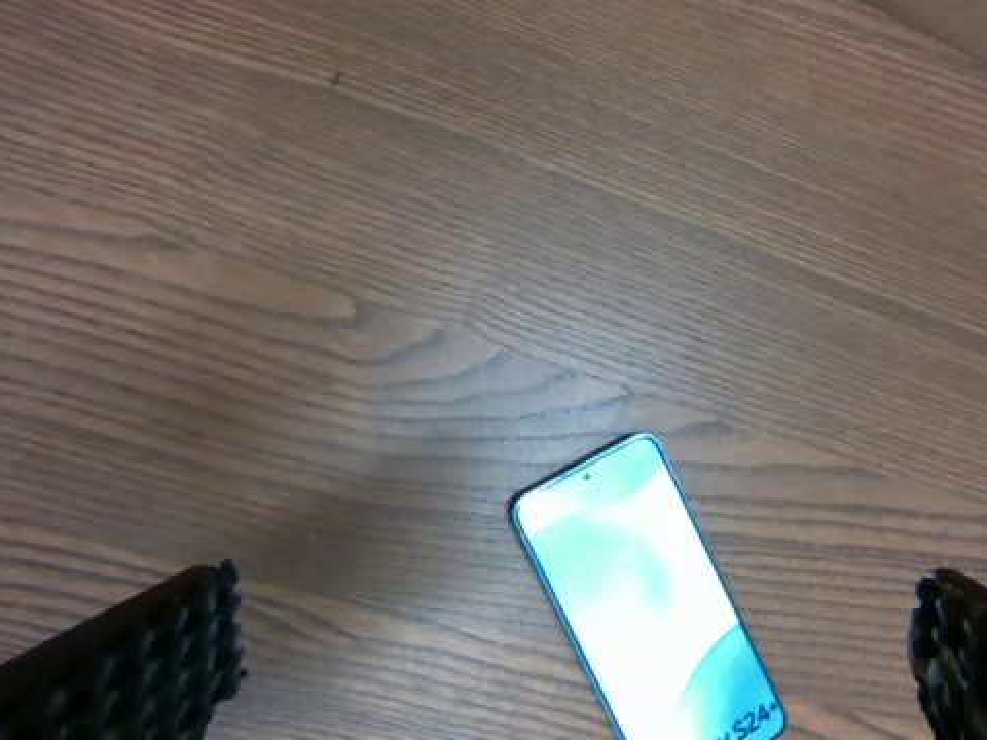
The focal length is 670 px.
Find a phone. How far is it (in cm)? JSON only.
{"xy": [605, 525], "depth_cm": 29.8}
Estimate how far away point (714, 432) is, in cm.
32.5
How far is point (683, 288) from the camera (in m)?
0.328
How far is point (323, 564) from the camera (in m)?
0.276
